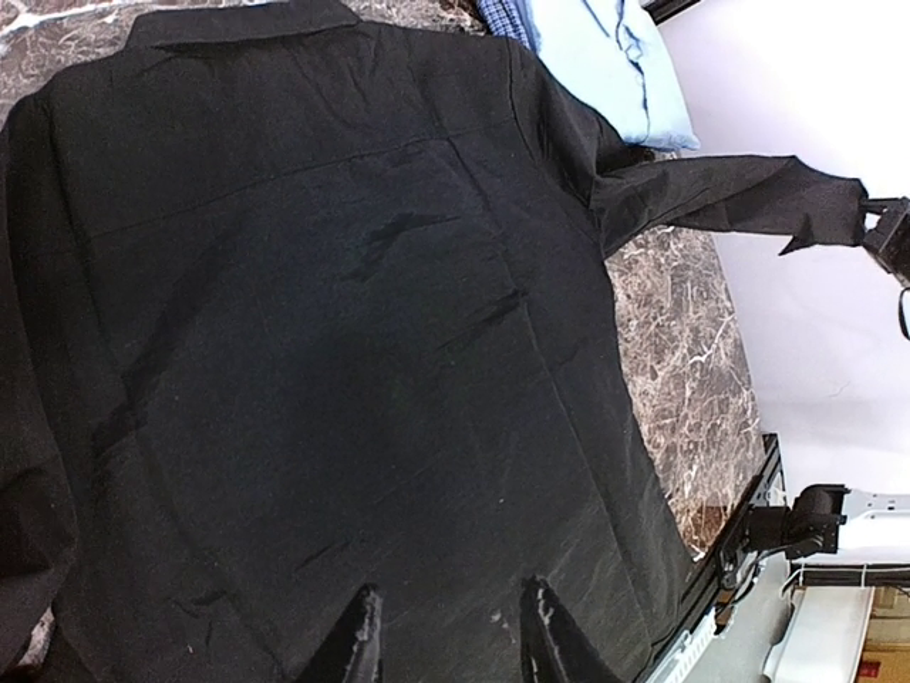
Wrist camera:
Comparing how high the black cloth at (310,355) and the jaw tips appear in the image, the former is higher.
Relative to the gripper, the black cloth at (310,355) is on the left.
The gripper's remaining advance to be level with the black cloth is 168mm.
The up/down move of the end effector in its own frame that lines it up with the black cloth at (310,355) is 22mm down.
